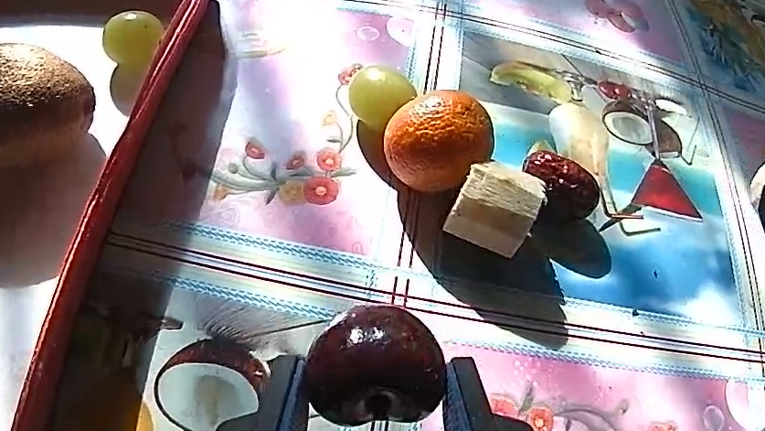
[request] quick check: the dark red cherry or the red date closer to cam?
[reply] the dark red cherry
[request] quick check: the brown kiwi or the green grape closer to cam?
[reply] the brown kiwi
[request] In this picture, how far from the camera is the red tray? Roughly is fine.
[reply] 7 inches
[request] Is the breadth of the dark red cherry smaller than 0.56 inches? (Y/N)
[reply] N
